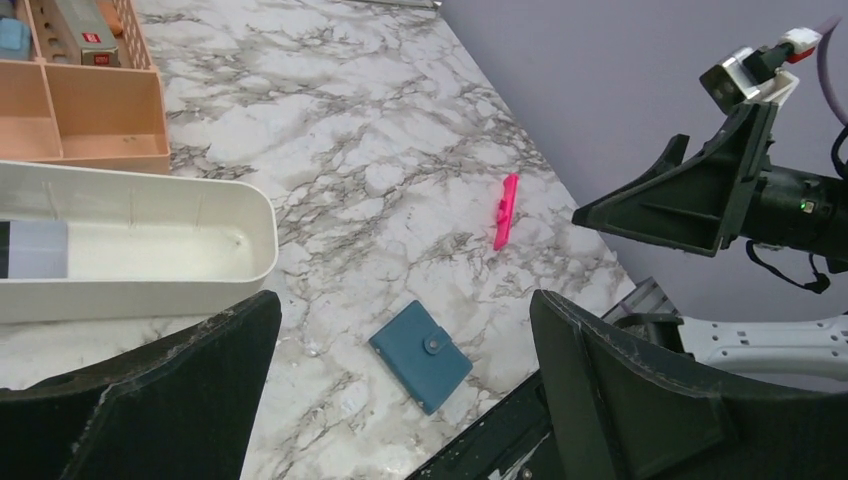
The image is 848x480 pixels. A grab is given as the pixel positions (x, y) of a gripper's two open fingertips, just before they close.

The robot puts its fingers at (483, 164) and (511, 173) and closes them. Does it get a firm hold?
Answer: No

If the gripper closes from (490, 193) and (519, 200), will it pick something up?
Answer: Yes

